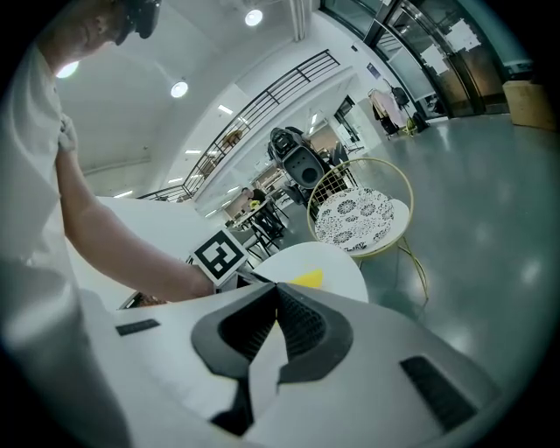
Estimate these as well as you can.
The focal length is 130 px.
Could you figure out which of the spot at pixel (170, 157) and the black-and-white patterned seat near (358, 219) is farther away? the spot at pixel (170, 157)
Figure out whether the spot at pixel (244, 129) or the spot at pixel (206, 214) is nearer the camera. the spot at pixel (244, 129)
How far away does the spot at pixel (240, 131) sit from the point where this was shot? about 4.17m
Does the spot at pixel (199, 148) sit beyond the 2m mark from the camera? yes
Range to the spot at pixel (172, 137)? about 3.63m
